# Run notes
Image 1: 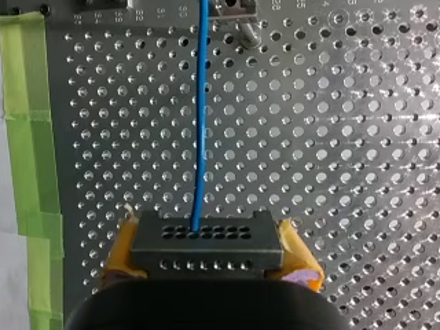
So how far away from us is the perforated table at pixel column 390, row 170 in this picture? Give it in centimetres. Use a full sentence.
The perforated table at pixel column 390, row 170 lies at roughly 35.5 cm from the camera.
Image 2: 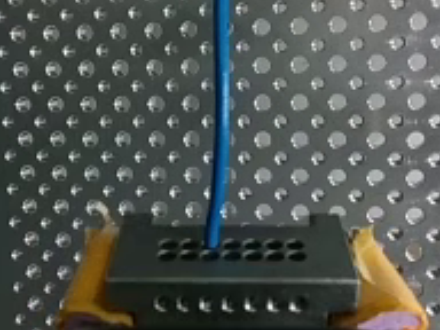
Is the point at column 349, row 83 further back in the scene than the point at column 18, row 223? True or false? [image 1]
false
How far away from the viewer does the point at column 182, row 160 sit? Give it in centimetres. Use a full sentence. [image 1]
Measured from the camera, the point at column 182, row 160 is 38.3 cm away.
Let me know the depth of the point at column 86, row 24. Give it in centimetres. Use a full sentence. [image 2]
Looking through the camera, the point at column 86, row 24 is about 38.4 cm away.
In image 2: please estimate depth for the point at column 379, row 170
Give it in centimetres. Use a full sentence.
From the lens, the point at column 379, row 170 is about 36.5 cm away.
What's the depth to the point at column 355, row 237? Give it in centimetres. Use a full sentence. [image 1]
The range from the camera to the point at column 355, row 237 is 36.7 cm.
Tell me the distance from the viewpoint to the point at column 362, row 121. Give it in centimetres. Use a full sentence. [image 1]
Looking through the camera, the point at column 362, row 121 is about 35.4 cm away.
